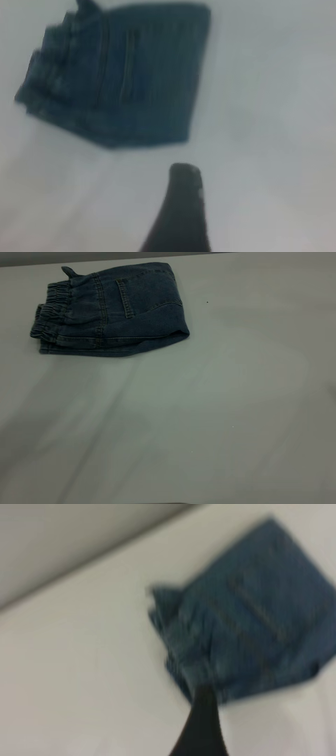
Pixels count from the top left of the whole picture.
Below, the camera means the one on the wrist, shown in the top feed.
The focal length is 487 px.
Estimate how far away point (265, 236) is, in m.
0.595
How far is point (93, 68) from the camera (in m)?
0.750
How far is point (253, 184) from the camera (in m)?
0.625
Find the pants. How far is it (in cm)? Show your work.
Location: (119, 74)
Opposite edges: (96, 143), (123, 6)
Span in the image = √((123 − 96)² + (143 − 6)²) = 140 px
Actual span ≈ 22.6 cm
Distance = focal length × actual span ÷ span in the image = 487 × 22.6 ÷ 140 = 78.6 cm
